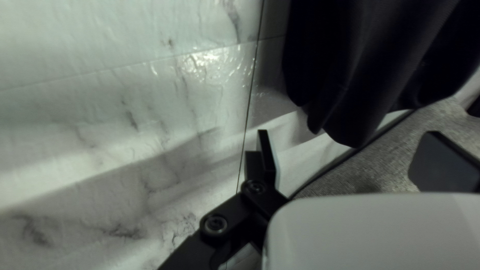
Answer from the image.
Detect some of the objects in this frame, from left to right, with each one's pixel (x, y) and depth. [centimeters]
1. black curtain: [352, 63], 12.3 cm
2. grey rug: [382, 166], 28.7 cm

